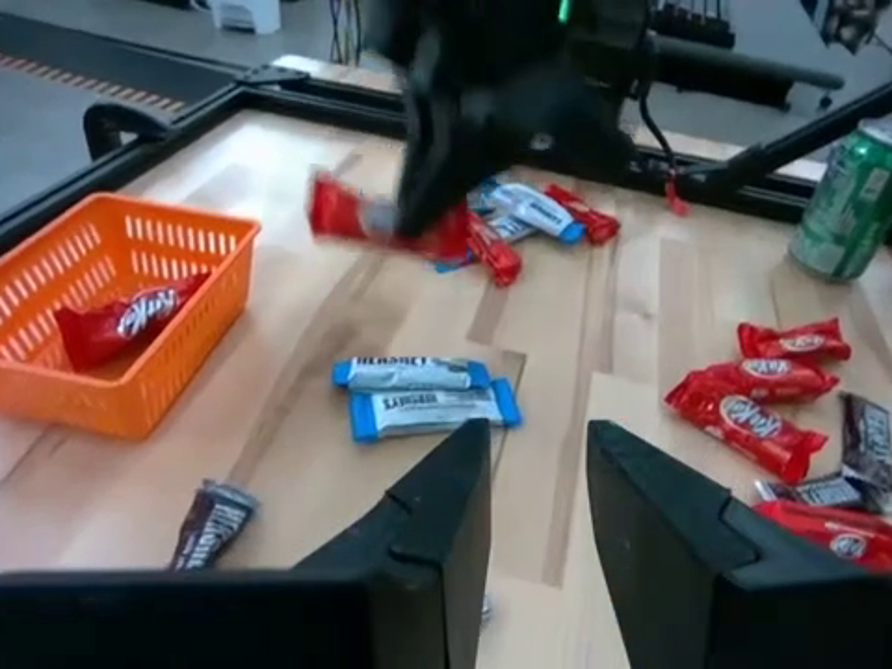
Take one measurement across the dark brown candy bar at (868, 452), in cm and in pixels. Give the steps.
Physical size ≈ 3.1 cm
Edge pixels: (842, 455), (891, 451)
Apparent size = √((891 − 842)² + (455 − 451)²) = 49 px
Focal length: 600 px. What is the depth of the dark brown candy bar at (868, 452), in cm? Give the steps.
Depth = focal length × physical size ÷ apparent size = 600 × 3.1 ÷ 49 = 38.0 cm
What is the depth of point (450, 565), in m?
0.060
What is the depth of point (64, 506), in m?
0.283
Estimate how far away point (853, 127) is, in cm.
52.0
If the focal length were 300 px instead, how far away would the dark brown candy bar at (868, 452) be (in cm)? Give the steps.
Depth = focal length × physical size ÷ apparent size = 300 × 3.1 ÷ 49 = 19.0 cm
